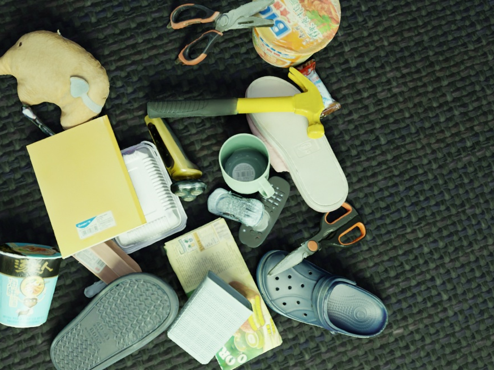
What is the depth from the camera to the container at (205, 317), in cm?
81.4
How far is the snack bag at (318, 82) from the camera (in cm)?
95.1
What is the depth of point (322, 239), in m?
0.886
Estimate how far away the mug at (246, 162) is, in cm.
88.0
